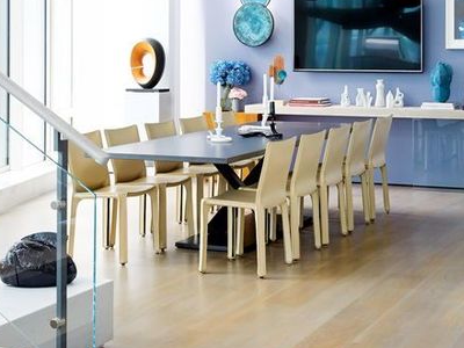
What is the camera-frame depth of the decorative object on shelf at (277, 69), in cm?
1071.1
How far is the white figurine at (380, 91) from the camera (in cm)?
1028.9
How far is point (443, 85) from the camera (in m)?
10.08
